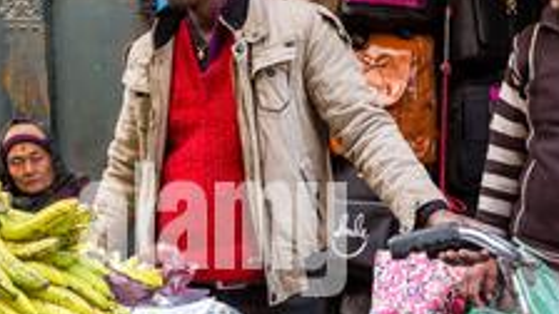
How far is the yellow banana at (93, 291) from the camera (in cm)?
315.2
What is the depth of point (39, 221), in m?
3.148
